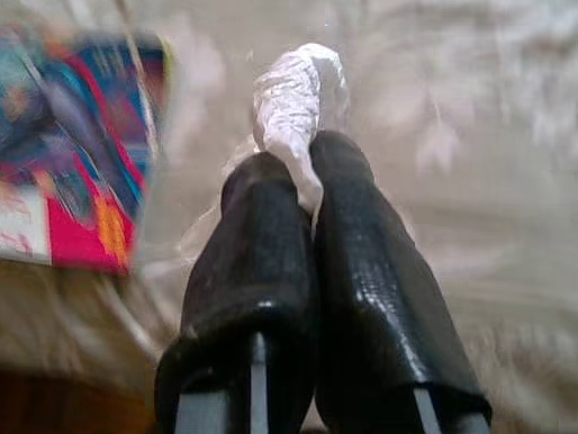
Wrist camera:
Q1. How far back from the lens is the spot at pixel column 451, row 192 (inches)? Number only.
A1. 11

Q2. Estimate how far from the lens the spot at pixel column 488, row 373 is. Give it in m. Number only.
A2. 0.27

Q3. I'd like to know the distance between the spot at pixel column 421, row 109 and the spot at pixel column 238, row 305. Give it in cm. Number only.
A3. 26

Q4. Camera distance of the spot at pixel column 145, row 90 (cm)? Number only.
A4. 29

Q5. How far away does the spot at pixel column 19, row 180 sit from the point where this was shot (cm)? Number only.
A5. 28

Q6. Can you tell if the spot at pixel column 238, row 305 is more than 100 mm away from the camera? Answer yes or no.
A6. No

